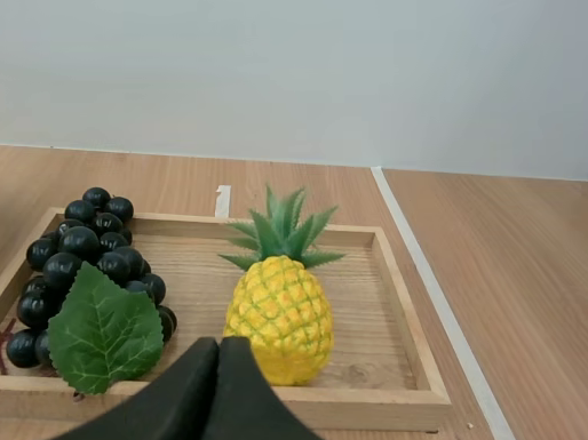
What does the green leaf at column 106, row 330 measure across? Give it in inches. 2.1 inches
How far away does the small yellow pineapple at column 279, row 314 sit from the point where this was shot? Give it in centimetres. 21.3 centimetres
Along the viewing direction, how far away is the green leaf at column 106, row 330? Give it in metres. 0.217 metres
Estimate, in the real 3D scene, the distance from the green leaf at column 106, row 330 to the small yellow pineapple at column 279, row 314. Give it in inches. 3.4 inches
